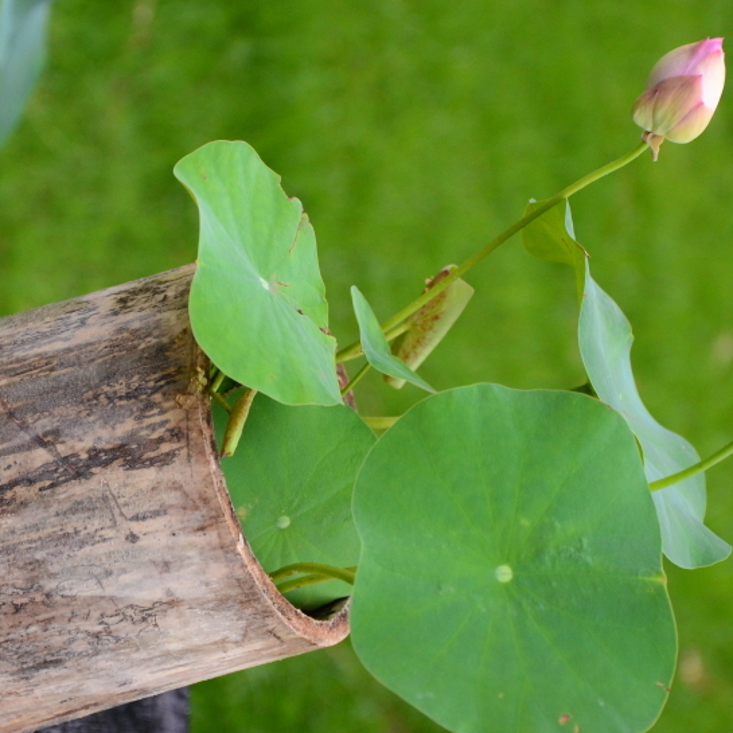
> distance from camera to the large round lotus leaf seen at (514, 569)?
0.411 m.
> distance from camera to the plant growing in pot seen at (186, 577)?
0.381 m.
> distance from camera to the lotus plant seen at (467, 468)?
0.410 m.
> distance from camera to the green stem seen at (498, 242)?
0.456 m.
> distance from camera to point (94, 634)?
0.386 m.
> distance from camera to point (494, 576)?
0.409 m.
